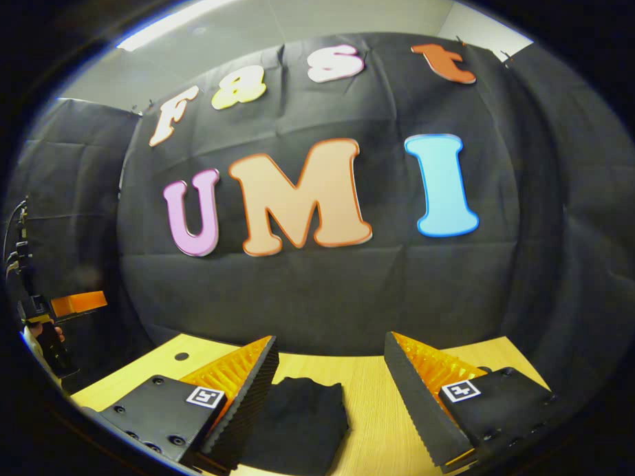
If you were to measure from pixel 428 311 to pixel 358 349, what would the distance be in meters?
0.22

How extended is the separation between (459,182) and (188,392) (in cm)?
61.7

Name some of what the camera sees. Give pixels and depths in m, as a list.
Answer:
- black cloth wall (330,289): 0.538 m

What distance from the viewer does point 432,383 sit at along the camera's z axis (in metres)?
0.07

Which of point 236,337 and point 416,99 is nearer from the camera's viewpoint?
point 416,99

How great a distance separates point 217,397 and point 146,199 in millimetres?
845

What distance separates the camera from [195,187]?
595mm

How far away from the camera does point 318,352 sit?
0.56 metres

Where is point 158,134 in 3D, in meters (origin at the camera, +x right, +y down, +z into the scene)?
(-0.617, -0.484, 0.633)

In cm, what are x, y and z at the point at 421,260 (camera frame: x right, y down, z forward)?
(24.8, 5.5, 49.9)

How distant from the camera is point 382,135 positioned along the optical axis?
50.1 centimetres

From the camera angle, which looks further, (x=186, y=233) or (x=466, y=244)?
(x=186, y=233)

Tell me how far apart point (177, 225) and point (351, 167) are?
54.3 cm

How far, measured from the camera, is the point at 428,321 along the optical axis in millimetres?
498

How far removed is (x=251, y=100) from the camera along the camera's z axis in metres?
0.55

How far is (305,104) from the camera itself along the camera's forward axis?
528 mm

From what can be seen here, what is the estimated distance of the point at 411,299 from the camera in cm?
50.5
